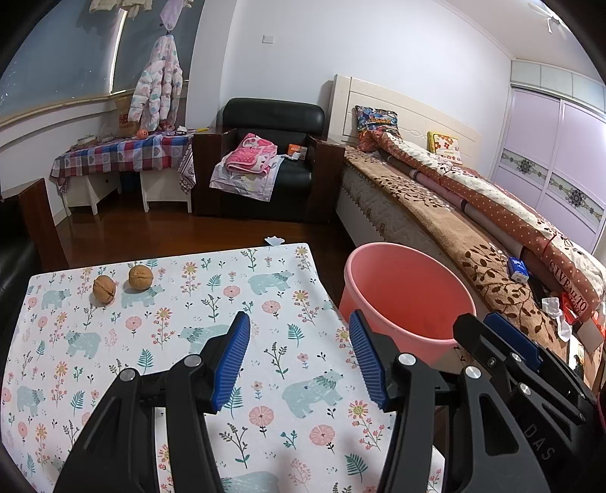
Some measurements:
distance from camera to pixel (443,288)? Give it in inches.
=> 14.4 in
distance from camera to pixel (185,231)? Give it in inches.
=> 50.3 in
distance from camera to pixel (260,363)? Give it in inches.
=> 8.8 in
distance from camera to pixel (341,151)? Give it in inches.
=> 50.2 in
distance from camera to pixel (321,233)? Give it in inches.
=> 57.2 in
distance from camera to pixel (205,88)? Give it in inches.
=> 55.3 in
